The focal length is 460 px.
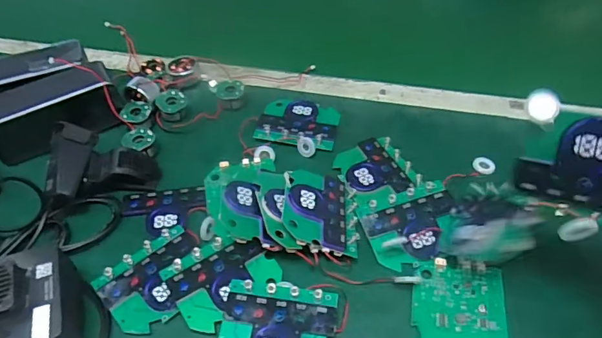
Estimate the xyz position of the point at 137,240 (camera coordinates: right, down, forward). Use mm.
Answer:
(-142, 62, 400)

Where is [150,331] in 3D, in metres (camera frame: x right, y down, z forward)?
(-0.114, 0.123, 0.350)

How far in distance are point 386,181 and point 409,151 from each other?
0.175 ft

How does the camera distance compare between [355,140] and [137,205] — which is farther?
[355,140]

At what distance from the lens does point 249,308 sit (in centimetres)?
34.6

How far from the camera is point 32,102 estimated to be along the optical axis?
0.463m

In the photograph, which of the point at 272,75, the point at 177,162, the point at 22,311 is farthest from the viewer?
the point at 272,75

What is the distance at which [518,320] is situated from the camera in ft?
1.109

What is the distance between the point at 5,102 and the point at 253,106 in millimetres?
248

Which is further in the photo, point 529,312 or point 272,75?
point 272,75

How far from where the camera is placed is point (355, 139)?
1.557 ft

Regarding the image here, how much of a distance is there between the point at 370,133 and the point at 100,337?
1.003 feet

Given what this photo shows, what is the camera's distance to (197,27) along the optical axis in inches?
57.76

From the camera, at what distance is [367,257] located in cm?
38.9

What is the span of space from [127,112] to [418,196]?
0.310 metres

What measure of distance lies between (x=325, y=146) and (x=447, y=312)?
0.650ft

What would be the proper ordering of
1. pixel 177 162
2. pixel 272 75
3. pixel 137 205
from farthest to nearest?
1. pixel 272 75
2. pixel 177 162
3. pixel 137 205

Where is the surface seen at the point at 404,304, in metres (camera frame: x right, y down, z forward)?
(0.080, 0.105, 0.358)

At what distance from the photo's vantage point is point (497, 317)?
341 millimetres

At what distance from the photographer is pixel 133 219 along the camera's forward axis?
41.5cm

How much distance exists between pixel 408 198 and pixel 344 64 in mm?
757

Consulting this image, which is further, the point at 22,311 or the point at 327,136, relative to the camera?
the point at 327,136

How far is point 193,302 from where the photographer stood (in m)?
0.355
